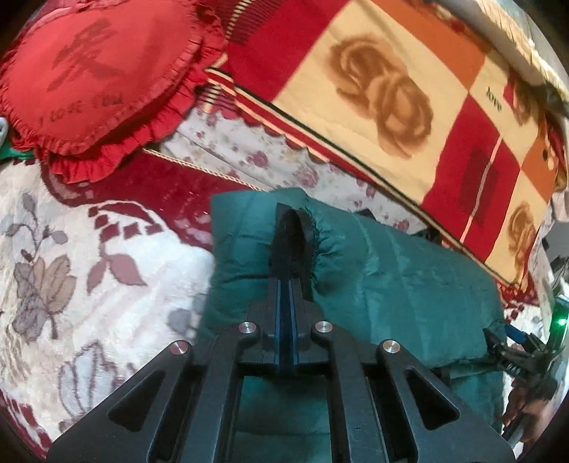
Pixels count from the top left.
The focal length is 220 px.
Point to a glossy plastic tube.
I can't tell, because I don't see any glossy plastic tube.
